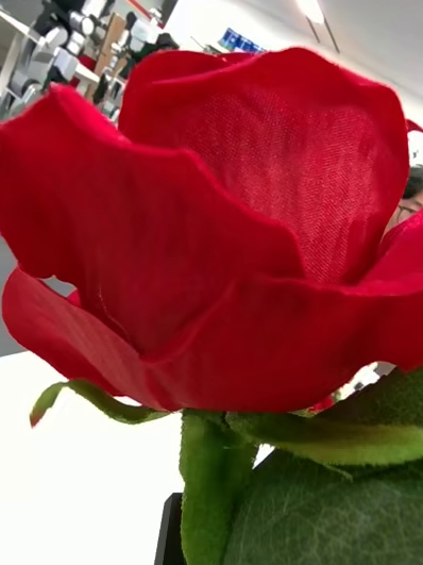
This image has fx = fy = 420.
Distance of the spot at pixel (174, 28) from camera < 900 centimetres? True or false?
true

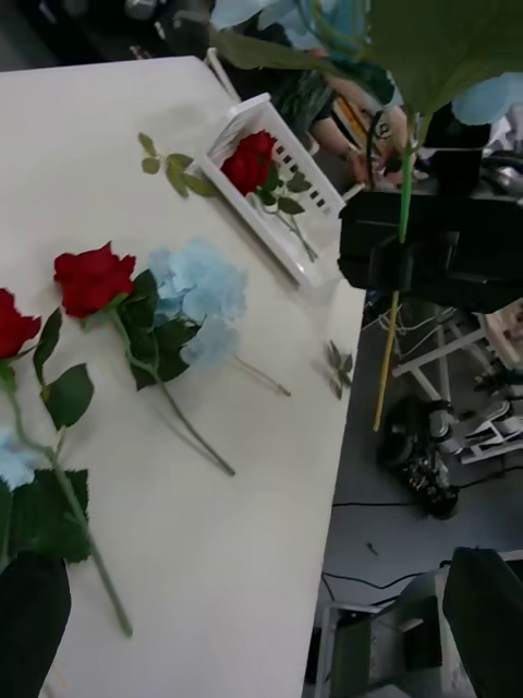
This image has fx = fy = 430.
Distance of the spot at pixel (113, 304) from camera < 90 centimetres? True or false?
true

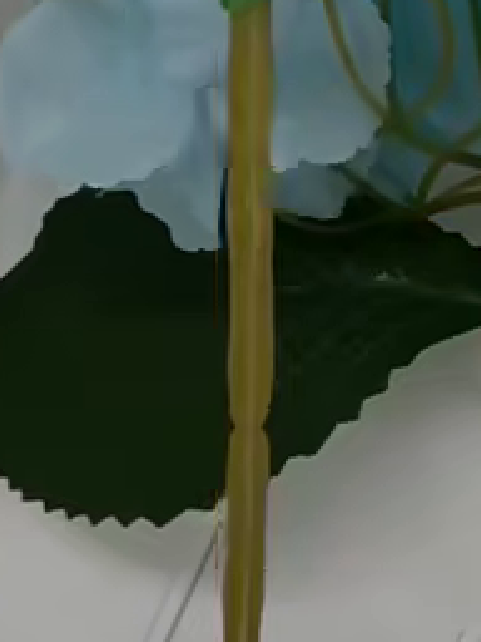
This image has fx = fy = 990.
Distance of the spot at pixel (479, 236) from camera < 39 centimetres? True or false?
true

